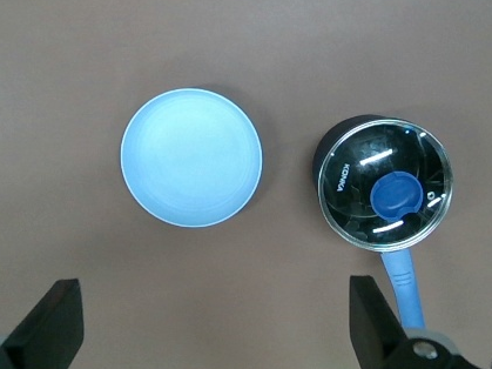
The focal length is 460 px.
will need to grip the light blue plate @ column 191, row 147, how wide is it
19.8 cm.
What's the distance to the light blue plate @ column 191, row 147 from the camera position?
64.8 cm.
